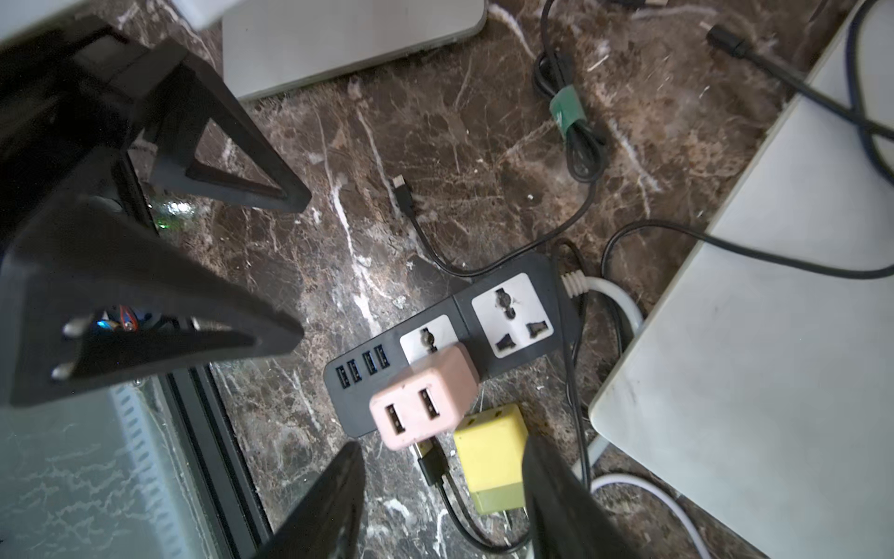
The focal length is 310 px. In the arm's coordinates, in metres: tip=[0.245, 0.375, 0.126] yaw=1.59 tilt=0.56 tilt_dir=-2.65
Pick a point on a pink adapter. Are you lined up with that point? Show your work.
Pink adapter: at (426, 397)
Spot straight below the gripper: (477, 399)
Error right in the picture ≈ -0.021 m
Error up in the picture ≈ 0.003 m
Picture right, in the arm's axes = (cos(yaw), sin(yaw)) = (cos(1.59), sin(1.59)) = (-0.019, 1.000)
Picture up, in the arm's axes = (-sin(yaw), cos(yaw)) = (-1.000, -0.019)
Move = error right × picture right + error up × picture up = -0.021 × (-0.019, 1.000) + 0.003 × (-1.000, -0.019) = (-0.003, -0.021) m
New position = tip + move = (0.245, 0.375) + (-0.003, -0.021) = (0.242, 0.354) m
Distance to move = √((-0.003)² + (-0.021)²) = 0.021 m
Lined up (within 0.02 m)? 0.021 ≥ 0.02, so no
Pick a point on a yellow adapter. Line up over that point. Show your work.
Yellow adapter: at (493, 455)
Spot straight below the gripper: (477, 399)
Error right in the picture ≈ 0.002 m
Error up in the picture ≈ -0.040 m
Picture right, in the arm's axes = (cos(yaw), sin(yaw)) = (cos(1.59), sin(1.59)) = (-0.019, 1.000)
Picture up, in the arm's axes = (-sin(yaw), cos(yaw)) = (-1.000, -0.019)
Move = error right × picture right + error up × picture up = 0.002 × (-0.019, 1.000) + (-0.040) × (-1.000, -0.019) = (0.040, 0.003) m
New position = tip + move = (0.245, 0.375) + (0.040, 0.003) = (0.285, 0.378) m
Distance to move = √(0.040² + 0.003²) = 0.040 m
Lined up before moving (within 0.02 m)? 0.040 ≥ 0.02, so no
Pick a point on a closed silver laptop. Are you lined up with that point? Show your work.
Closed silver laptop: at (353, 44)
Spot straight below the gripper: (477, 399)
Error right in the picture ≈ -0.096 m
Error up in the picture ≈ 0.206 m
Picture right, in the arm's axes = (cos(yaw), sin(yaw)) = (cos(1.59), sin(1.59)) = (-0.019, 1.000)
Picture up, in the arm's axes = (-sin(yaw), cos(yaw)) = (-1.000, -0.019)
Move = error right × picture right + error up × picture up = -0.096 × (-0.019, 1.000) + 0.206 × (-1.000, -0.019) = (-0.204, -0.100) m
New position = tip + move = (0.245, 0.375) + (-0.204, -0.100) = (0.041, 0.275) m
Distance to move = √((-0.204)² + (-0.100)²) = 0.227 m
Lined up (within 0.02 m)? 0.227 ≥ 0.02, so no
